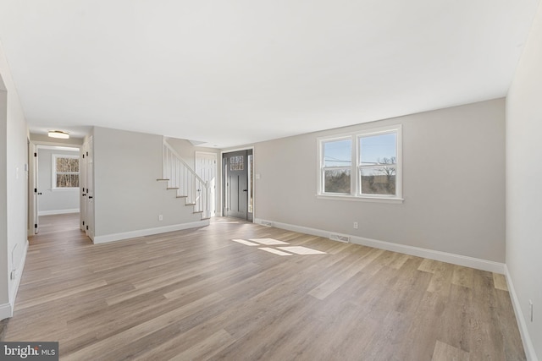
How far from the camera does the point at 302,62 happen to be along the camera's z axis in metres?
2.09

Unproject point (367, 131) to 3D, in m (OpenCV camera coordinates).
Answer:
(1.83, -0.93, 4.27)

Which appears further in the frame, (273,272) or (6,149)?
(273,272)

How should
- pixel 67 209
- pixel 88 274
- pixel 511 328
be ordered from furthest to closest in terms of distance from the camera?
1. pixel 67 209
2. pixel 88 274
3. pixel 511 328

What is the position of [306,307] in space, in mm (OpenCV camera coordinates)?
(362, 1279, 2283)

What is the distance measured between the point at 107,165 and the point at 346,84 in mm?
4802

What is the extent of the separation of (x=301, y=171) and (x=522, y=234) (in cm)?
380

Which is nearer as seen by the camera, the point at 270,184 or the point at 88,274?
the point at 88,274

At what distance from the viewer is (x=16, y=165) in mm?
2717

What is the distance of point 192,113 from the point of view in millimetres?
3750

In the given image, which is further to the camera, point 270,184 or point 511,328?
point 270,184

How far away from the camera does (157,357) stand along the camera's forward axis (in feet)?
5.34

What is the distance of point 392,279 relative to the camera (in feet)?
9.53

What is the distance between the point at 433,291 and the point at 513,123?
2.03 meters

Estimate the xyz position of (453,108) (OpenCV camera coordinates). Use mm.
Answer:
(2706, -1067, 3361)

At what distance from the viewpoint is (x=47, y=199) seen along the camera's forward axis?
7.97 meters

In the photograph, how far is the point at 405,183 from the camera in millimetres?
3834

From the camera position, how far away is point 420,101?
312 cm

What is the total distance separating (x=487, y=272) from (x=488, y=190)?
3.67 ft

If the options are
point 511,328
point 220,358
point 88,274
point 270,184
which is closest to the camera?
point 220,358

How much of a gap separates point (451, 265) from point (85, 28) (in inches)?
193

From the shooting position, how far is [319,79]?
243 centimetres

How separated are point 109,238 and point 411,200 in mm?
5795
